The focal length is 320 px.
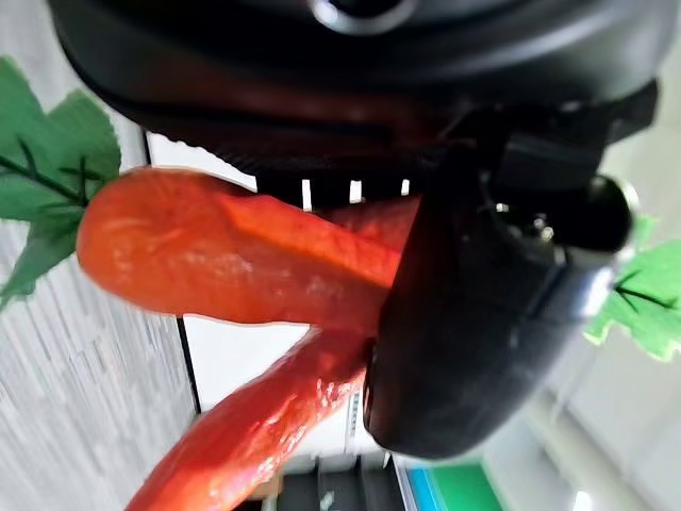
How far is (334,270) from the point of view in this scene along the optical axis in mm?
79

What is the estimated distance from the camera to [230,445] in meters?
0.099

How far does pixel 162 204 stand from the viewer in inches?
3.08

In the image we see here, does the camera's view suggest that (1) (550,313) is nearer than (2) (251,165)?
Yes

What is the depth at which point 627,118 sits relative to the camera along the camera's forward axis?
5.6cm

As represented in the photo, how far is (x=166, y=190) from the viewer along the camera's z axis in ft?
0.258

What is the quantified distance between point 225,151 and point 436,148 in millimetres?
48

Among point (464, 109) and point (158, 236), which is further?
point (158, 236)

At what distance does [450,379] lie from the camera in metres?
0.065

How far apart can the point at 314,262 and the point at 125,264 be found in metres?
0.047

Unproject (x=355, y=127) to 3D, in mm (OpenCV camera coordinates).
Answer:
(0, -26, 60)

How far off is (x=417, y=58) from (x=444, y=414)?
0.222ft

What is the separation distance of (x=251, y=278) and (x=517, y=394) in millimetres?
65

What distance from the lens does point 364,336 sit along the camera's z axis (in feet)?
0.328

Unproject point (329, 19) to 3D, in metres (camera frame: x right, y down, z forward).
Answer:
(-0.004, -0.035, 0.045)

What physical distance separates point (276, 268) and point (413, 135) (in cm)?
4.3

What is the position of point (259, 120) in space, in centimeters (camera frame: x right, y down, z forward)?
(-1.9, -2.8, 6.1)

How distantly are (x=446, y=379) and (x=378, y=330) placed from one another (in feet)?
0.061

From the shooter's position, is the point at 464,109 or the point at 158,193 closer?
the point at 464,109

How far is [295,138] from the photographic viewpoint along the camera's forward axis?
0.066 meters

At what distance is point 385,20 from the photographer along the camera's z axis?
0.045 meters
